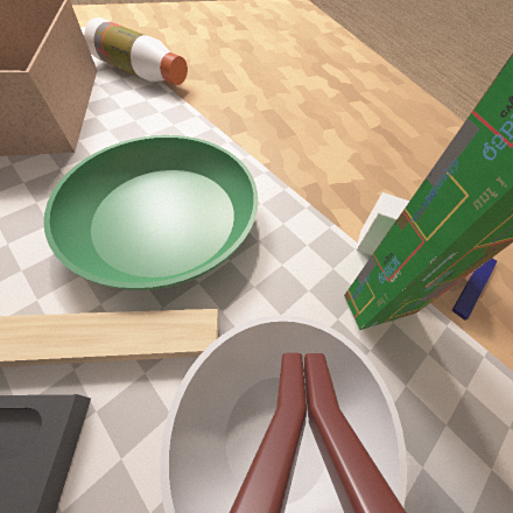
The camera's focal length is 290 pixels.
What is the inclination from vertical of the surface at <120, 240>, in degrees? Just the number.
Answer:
90
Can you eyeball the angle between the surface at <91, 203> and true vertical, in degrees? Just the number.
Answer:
47
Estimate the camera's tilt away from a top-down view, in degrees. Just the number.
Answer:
31
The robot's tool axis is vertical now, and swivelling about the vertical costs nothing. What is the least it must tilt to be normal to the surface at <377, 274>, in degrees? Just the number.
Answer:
90
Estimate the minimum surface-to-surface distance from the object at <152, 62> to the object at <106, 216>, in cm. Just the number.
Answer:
11.0
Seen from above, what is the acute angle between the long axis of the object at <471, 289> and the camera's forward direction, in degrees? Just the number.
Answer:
42
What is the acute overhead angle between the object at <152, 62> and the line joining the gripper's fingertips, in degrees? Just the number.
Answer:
28
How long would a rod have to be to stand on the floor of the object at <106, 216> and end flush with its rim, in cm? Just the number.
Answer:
2.4
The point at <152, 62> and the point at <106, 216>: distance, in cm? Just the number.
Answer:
19.6
